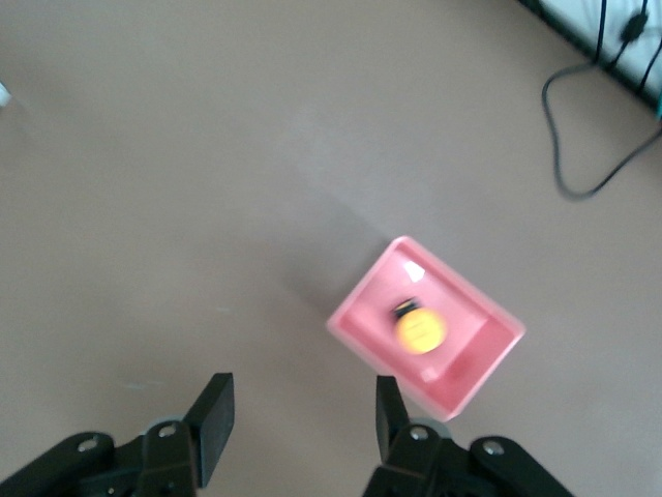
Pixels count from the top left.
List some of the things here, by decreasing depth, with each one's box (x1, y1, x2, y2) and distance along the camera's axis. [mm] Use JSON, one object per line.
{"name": "small black object", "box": [393, 298, 420, 319], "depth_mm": 429}
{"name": "pink plastic box", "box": [327, 237, 524, 421], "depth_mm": 423}
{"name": "small black object", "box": [620, 11, 649, 43], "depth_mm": 410}
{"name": "yellow round object", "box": [396, 309, 447, 354], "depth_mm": 357}

